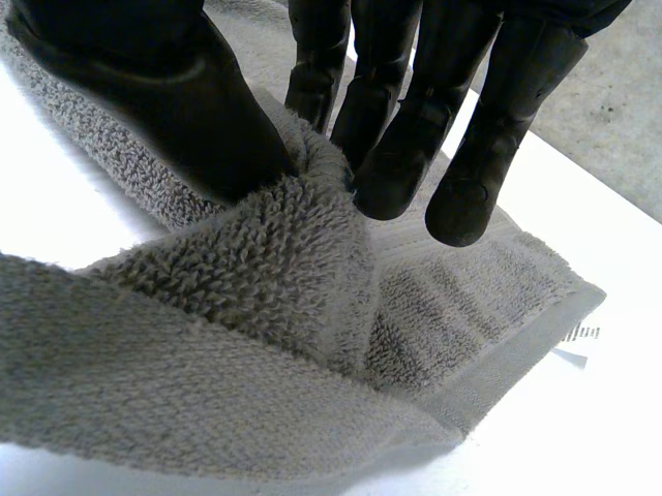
1. Depth estimate for the point at (655, 109), please.
507 mm, roughly.
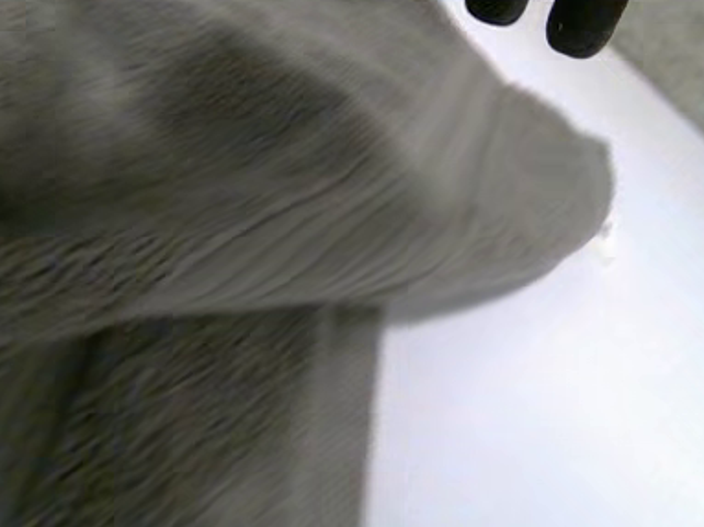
2. Depth estimate for the point at (686, 392), please.
331 mm, roughly.
